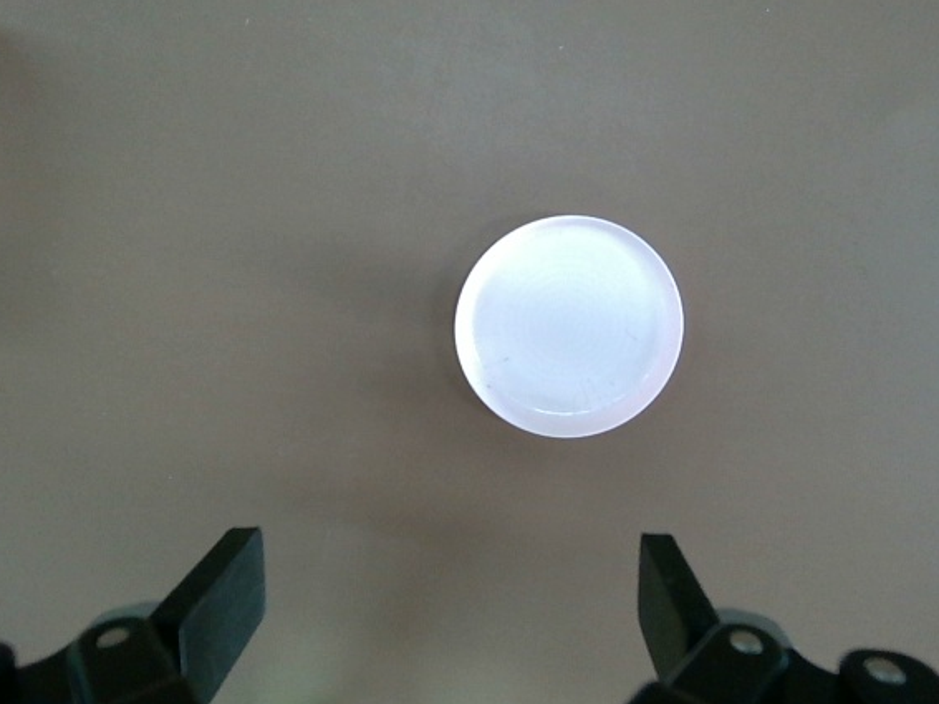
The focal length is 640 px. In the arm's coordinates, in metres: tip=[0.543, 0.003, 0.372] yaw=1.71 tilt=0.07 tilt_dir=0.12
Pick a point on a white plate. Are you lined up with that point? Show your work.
White plate: pixel (570, 327)
Spot straight below the gripper: (482, 304)
Gap right in the image ≈ 0.073 m
Gap up in the image ≈ -0.021 m
Image right, in the arm's axes = (cos(yaw), sin(yaw)) = (cos(1.71), sin(1.71)) = (-0.139, 0.990)
Image up, in the arm's axes = (-sin(yaw), cos(yaw)) = (-0.990, -0.139)
Move = gap right × image right + gap up × image up = 0.073 × (-0.139, 0.990) + (-0.021) × (-0.990, -0.139) = (0.011, 0.075) m
Target = tip + move = (0.543, 0.003) + (0.011, 0.075) = (0.554, 0.078) m
Distance to move = √(0.011² + 0.075²) = 0.076 m
Lined up (within 0.02 m)? 0.076 ≥ 0.02, so no
